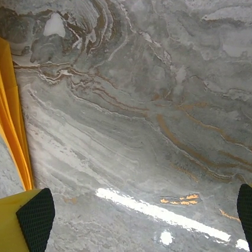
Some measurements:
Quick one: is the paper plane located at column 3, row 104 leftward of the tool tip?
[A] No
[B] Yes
[B] Yes
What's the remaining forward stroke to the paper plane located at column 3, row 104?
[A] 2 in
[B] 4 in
[B] 4 in
